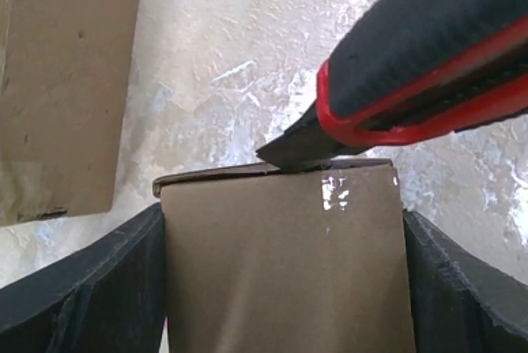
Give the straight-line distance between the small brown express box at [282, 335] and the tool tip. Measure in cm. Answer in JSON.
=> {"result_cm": 3.2}
